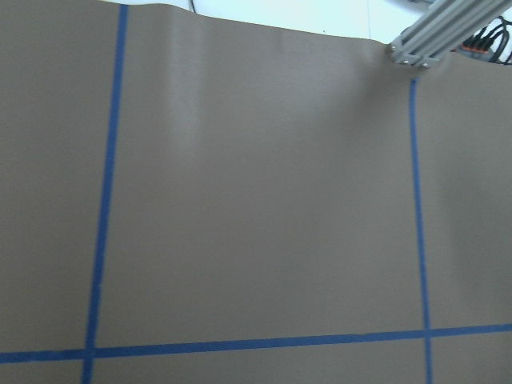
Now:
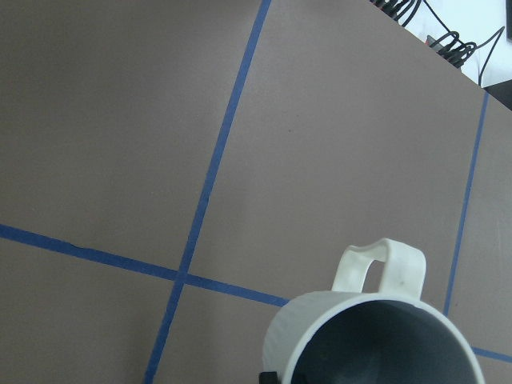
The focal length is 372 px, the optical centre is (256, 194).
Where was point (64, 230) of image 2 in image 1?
[355, 326]
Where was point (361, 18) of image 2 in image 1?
[477, 79]
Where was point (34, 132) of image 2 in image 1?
[316, 268]
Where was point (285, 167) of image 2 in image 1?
[468, 223]
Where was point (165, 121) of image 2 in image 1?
[382, 225]
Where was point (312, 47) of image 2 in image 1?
[453, 122]
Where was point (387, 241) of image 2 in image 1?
out of view
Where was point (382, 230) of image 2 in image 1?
out of view
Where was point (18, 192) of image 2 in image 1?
[322, 311]
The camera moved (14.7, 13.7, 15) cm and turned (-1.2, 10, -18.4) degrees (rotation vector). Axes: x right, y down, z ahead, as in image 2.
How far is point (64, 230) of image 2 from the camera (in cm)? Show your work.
Match in image 1: (355, 326)
Lens distortion: small
With the camera's turn undone = (355, 326) rotated by (1.2, -10, 18.4) degrees = (245, 328)
Parallax in x = 245 − 64 = 181 px
Pixels from centre = 245 − 256 = -11 px
Depth = (focal length × move right − pixels from centre × move ahead) / parallax = (372 × 14.7 − (-11) × 15) / 181 = (5468.4 − (-165)) / 181 = 5633.4 / 181 = 31.1 cm
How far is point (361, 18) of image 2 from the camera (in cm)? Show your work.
Match in image 1: (477, 79)
Lens distortion: small
With the camera's turn undone = (477, 79) rotated by (1.2, -10, 18.4) degrees = (422, 141)
Parallax in y = 141 − 18 = 123 px
Pixels from centre = 141 − 194 = -53 px
Depth = (focal length × move down − pixels from centre × move ahead) / parallax = (372 × 13.7 − (-53) × 15) / 123 = (5096.4 − (-795)) / 123 = 5891.4 / 123 = 47.9 cm
